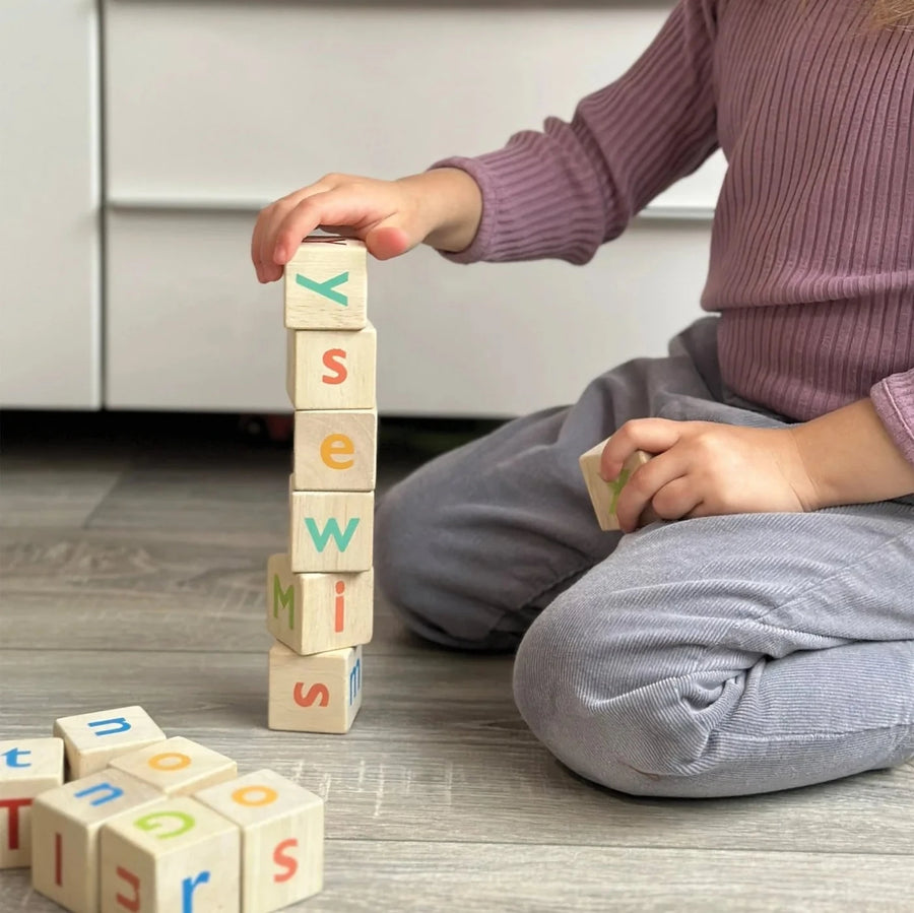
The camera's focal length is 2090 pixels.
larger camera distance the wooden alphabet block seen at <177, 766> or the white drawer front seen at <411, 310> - the white drawer front
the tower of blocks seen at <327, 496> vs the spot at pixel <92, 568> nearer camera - the tower of blocks seen at <327, 496>
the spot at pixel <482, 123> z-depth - 147.3 centimeters
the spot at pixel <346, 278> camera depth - 97.2 centimeters
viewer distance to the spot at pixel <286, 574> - 102.4 centimeters
